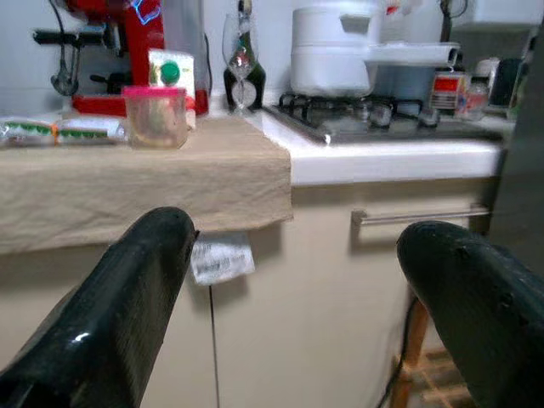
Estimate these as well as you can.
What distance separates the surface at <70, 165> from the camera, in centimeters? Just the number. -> 34.4
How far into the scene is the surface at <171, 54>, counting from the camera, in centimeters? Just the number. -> 52.9
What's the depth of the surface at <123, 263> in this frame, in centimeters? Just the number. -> 6.8
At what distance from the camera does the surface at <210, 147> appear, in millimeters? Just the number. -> 407
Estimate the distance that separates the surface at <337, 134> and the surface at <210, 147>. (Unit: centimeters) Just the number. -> 17.1
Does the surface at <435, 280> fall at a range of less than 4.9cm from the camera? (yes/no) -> no
